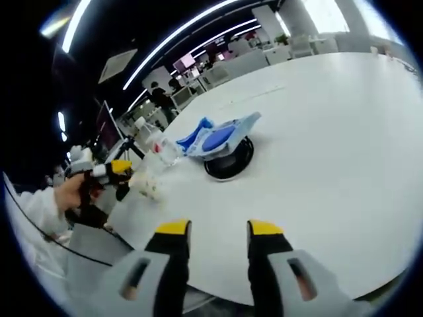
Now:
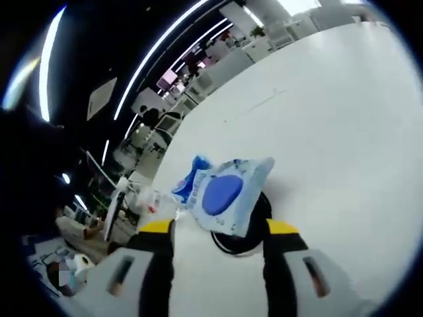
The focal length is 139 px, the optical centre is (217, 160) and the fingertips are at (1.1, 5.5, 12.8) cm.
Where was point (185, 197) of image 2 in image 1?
[186, 148]
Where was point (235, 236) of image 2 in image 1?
[223, 157]
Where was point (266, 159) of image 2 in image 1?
[254, 112]
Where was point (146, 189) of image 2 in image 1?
[158, 131]
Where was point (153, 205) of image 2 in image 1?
[159, 144]
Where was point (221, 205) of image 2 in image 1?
[217, 141]
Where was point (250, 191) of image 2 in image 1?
[239, 130]
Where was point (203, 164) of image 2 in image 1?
[208, 125]
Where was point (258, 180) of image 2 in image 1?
[246, 124]
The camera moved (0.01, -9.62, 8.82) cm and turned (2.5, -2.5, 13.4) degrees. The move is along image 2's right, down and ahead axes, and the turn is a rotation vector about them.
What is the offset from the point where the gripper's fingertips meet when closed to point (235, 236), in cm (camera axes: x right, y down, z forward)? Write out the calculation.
Same point in image 1: (223, 157)
Lens distortion: too large to triangulate
Estimated depth ≈ 18.6 cm
Right of the camera ≈ 2.7 cm
Down from the camera ≈ 11.6 cm
Offset = (right, down, depth) − fingertips = (2.7, 11.6, 18.6) − (1.1, 5.5, 12.8) = (1.6, 6.1, 5.8) cm
Between the fingers? no
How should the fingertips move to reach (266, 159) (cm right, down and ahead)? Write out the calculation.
Same point in image 1: (254, 112)
Lens distortion: too large to triangulate
Estimated depth ≈ 16.7 cm
Right of the camera ≈ 6.2 cm
Down from the camera ≈ -0.1 cm
Offset = (right, down, depth) − fingertips = (6.2, -0.1, 16.7) − (1.1, 5.5, 12.8) = (5.1, -5.6, 3.9) cm
Between the fingers? no
